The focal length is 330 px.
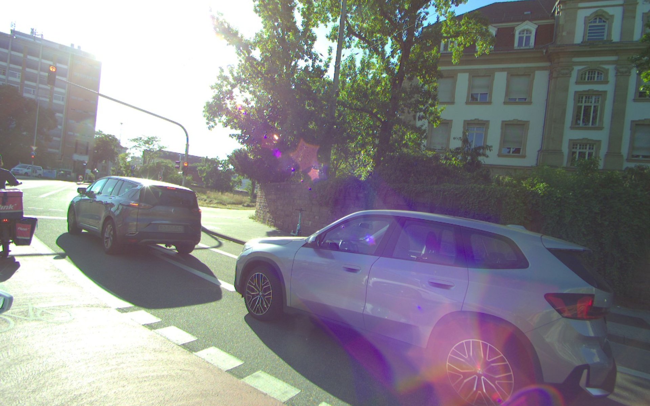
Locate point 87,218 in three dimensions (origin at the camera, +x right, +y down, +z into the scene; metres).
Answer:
(-5.77, 0.15, 8.07)

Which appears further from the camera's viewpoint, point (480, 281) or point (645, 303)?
point (645, 303)

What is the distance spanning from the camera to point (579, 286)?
262 centimetres

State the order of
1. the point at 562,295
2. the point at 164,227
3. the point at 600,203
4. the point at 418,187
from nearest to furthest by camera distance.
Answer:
the point at 562,295 < the point at 164,227 < the point at 600,203 < the point at 418,187

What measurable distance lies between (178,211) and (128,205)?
3.16ft

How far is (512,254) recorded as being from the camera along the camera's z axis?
2873mm

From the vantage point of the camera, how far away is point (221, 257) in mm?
8720

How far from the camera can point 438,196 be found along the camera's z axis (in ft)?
34.0

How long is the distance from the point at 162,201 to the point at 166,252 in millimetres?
1752

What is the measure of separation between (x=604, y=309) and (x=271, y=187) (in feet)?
56.9

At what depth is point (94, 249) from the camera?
7.58 meters

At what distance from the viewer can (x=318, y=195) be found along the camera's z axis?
14.2 meters

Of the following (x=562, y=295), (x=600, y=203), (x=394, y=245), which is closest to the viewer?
(x=562, y=295)

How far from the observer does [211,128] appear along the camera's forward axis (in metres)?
15.1

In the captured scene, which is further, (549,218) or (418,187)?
(418,187)

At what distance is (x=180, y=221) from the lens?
24.4 feet

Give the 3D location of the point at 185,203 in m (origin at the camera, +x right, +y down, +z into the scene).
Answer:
(-3.18, -0.18, 7.51)

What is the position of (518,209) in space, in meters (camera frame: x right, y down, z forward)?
(5.07, -0.07, 8.82)

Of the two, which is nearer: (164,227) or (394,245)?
(394,245)

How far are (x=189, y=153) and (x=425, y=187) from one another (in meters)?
15.3

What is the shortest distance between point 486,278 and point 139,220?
6.55m

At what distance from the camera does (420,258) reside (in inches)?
157

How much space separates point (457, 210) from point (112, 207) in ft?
29.3
